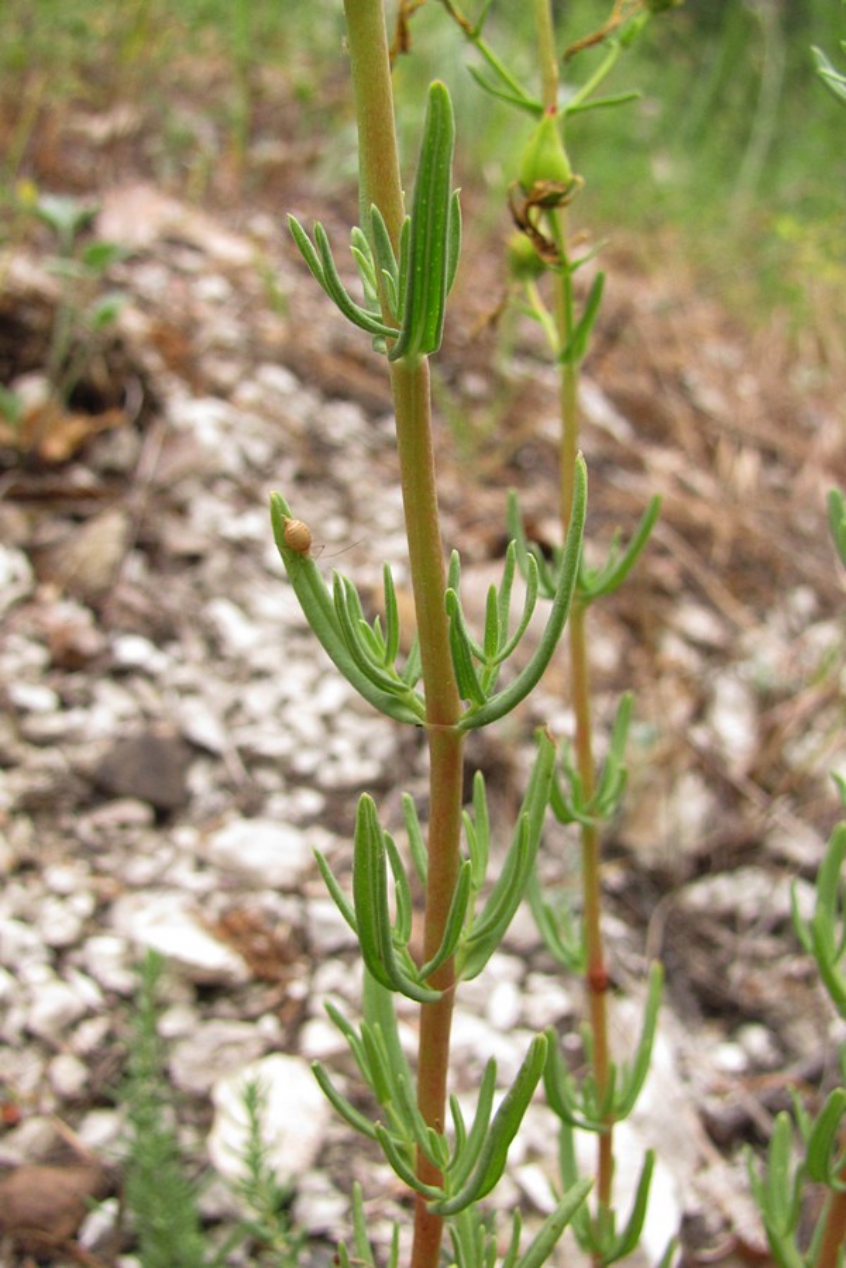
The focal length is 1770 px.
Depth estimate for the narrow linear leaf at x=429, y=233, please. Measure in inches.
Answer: 4.7 in.
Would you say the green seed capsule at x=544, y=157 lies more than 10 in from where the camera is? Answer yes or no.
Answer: No.
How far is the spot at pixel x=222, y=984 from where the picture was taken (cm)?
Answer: 21.6 cm.
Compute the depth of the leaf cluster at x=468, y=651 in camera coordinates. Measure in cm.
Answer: 13.1 cm.
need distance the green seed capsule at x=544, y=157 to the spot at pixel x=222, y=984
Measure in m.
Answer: 0.109 m.
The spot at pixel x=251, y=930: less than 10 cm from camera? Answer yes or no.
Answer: No.
